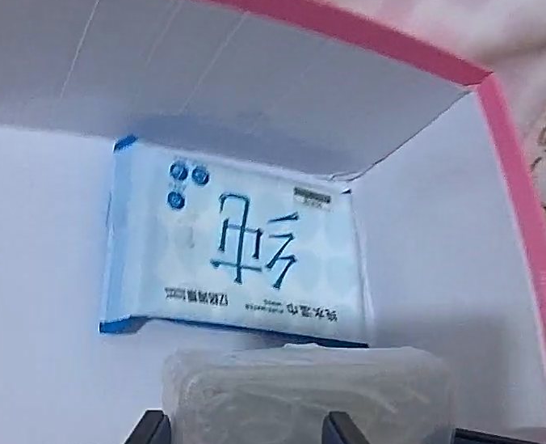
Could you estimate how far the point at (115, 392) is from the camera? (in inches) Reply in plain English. It's 8.7 inches away.
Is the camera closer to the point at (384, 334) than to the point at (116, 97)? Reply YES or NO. NO
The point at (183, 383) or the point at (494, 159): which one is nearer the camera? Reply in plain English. The point at (183, 383) is closest.
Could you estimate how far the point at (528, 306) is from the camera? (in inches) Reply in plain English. It's about 8.5 inches away.
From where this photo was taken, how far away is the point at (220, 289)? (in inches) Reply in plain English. Its depth is about 9.6 inches.
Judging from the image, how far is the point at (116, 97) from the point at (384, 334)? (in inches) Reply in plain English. They're about 6.5 inches apart.
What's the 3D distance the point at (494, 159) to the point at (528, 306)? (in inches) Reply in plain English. Estimated: 2.5 inches.
